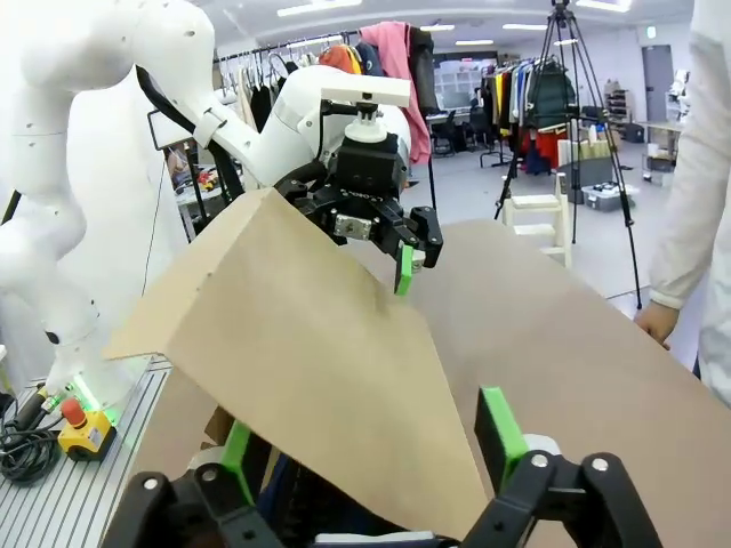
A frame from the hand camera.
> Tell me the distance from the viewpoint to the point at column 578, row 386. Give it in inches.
14.5 inches.
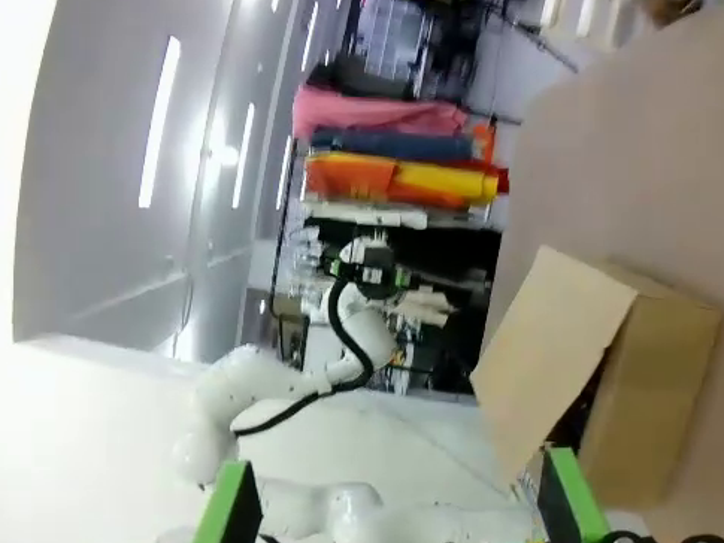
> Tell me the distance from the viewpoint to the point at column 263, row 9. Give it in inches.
188.5 inches.
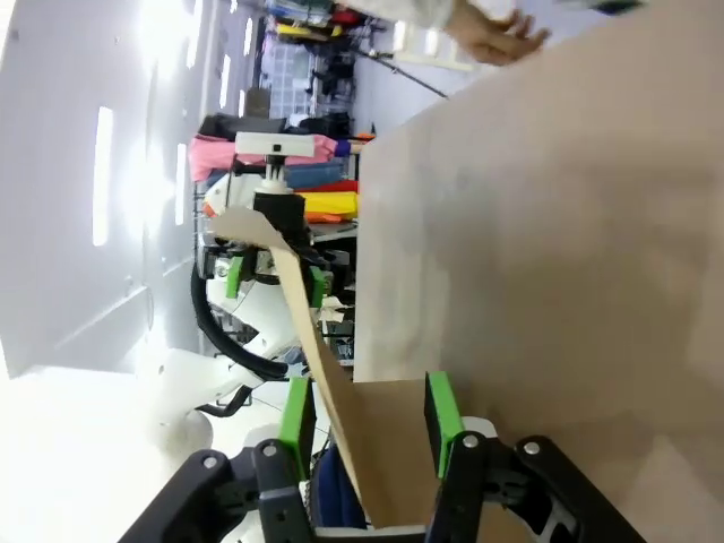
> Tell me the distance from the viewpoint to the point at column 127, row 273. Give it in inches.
130.9 inches.
